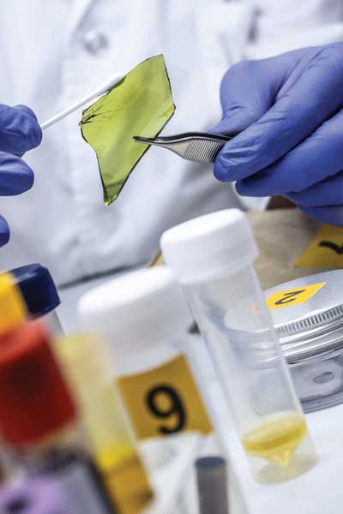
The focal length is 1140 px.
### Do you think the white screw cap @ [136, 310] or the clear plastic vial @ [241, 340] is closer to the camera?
white screw cap

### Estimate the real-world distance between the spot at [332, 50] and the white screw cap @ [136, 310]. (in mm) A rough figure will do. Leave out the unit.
295

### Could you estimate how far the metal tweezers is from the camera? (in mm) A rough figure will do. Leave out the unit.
481

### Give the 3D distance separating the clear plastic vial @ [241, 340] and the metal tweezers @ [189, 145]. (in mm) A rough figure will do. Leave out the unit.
105

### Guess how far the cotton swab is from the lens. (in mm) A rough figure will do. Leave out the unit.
490

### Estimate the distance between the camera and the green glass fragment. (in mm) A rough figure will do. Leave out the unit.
474

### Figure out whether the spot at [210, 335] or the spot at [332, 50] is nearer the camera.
spot at [210, 335]

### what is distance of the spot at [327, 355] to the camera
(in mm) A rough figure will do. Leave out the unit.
440

